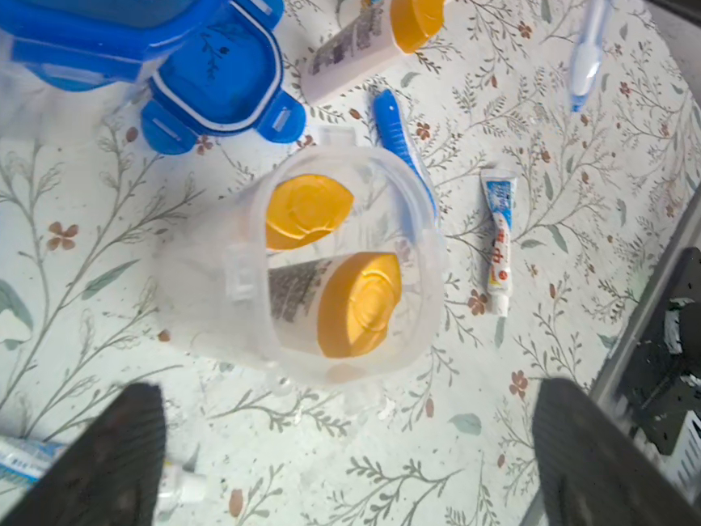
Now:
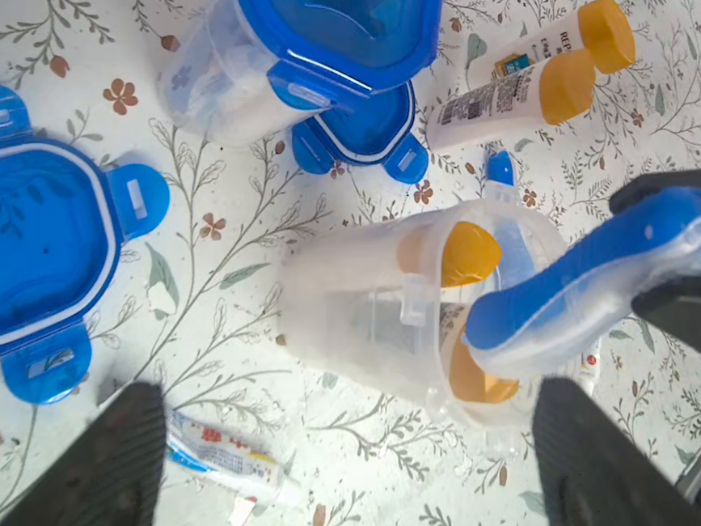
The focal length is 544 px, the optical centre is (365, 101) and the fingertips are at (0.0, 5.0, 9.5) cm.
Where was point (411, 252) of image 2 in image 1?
[244, 220]
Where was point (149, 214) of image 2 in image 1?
out of view
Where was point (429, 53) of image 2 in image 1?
[226, 0]
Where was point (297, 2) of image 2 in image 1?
out of view
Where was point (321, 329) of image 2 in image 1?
[208, 314]
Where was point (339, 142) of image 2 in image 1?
[199, 116]
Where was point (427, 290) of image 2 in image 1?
[255, 259]
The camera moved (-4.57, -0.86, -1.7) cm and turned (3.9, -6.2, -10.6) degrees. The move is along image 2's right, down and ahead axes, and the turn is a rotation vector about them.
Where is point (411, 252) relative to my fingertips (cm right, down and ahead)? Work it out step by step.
Match in image 1: (244, 220)
Lens distortion: small
Without the rotation = (244, 220) rotated by (-3.9, 6.2, 10.6) degrees = (280, 237)
Shift in x = 280 - 411 = -131 px
Pixels from centre = 280 - 365 = -85 px
Depth = (focal length * move right - pixels from centre * move ahead) / shift = (544 * (-4.57) - (-85) * (-1.7)) / (-131) = (-2486.08 - 144.5) / (-131) = -2630.58 / (-131) = 20.1 cm
Right of the camera ~ 1.7 cm
Down from the camera ~ 5.2 cm
Offset = (right, down, depth) - fingertips = (1.7, 5.2, 20.1) - (0.0, 5.0, 9.5) = (1.7, 0.2, 10.6) cm
Would the fingertips close on that exact spot? no
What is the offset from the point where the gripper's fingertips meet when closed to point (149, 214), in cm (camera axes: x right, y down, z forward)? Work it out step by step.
Match in image 1: out of view, so can't triangulate
Estimated depth ~ 26.3 cm
Right of the camera ~ -10.4 cm
Down from the camera ~ 5.1 cm
Offset = (right, down, depth) - fingertips = (-10.4, 5.1, 26.3) - (0.0, 5.0, 9.5) = (-10.4, 0.1, 16.8) cm
Would the fingertips close on that exact spot? no
